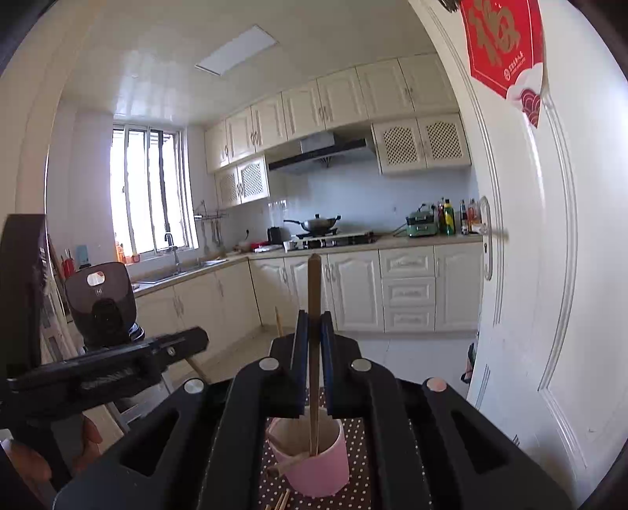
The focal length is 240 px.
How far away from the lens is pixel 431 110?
142.4cm

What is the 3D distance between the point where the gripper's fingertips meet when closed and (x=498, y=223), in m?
0.628

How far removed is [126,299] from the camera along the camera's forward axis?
2.145 feet

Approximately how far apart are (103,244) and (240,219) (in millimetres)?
1686

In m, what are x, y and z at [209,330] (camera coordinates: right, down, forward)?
(-0.797, 0.563, 1.718)

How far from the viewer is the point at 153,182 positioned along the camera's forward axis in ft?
6.379

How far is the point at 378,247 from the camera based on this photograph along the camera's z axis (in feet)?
5.518

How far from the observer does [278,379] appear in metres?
0.073

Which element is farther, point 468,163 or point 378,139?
point 378,139

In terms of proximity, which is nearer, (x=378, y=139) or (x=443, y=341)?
(x=443, y=341)

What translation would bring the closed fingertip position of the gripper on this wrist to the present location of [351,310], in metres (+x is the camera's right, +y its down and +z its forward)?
(0.309, 0.376, 1.749)

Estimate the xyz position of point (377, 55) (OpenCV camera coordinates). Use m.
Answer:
(0.527, -1.638, 1.406)

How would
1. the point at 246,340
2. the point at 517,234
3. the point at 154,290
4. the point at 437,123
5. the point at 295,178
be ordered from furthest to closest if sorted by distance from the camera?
the point at 295,178, the point at 246,340, the point at 437,123, the point at 154,290, the point at 517,234

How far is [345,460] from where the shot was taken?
0.647 ft

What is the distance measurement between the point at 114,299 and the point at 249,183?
78.37 inches

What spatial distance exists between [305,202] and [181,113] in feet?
5.356

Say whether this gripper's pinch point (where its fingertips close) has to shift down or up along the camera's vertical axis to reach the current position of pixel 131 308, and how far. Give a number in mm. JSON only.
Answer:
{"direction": "down", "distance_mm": 145}

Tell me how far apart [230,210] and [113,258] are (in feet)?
5.061

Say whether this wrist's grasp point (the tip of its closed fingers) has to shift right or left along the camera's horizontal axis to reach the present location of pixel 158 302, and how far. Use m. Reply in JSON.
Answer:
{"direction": "left", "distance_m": 1.005}

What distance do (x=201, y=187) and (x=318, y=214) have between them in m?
1.335

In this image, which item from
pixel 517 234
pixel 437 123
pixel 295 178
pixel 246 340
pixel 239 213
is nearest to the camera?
pixel 517 234

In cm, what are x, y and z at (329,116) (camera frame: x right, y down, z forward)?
(14.6, -116.9, 177.1)

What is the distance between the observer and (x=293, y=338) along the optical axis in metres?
0.096

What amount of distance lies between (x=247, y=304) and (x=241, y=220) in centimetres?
114.5

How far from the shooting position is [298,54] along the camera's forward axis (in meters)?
1.372

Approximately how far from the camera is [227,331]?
189.4 centimetres

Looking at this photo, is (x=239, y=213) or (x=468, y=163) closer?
(x=468, y=163)
